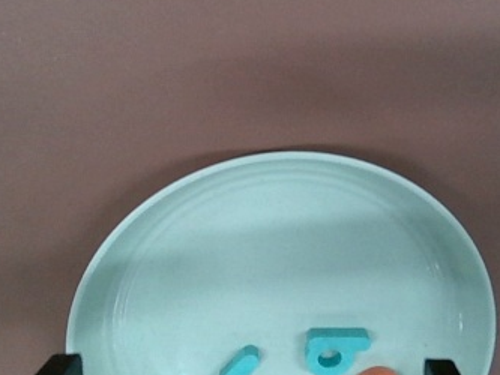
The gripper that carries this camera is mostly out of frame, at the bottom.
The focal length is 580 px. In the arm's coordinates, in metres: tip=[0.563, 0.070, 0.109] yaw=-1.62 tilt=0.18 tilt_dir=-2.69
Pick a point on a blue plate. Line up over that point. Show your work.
Blue plate: at (257, 251)
Going straight down, the gripper lands at: (249, 223)
Error right in the picture ≈ 0.004 m
Error up in the picture ≈ -0.015 m
Picture right, in the arm's axes = (cos(yaw), sin(yaw)) = (cos(-1.62), sin(-1.62)) = (-0.049, -0.999)
Picture up, in the arm's axes = (-sin(yaw), cos(yaw)) = (0.999, -0.049)
Move = error right × picture right + error up × picture up = 0.004 × (-0.049, -0.999) + (-0.015) × (0.999, -0.049) = (-0.015, -0.003) m
Target = tip + move = (0.563, 0.070) + (-0.015, -0.003) = (0.548, 0.067) m
Distance to move = √((-0.015)² + (-0.003)²) = 0.015 m
Lined up before the move (within 0.02 m)? 0.015 < 0.02, so yes
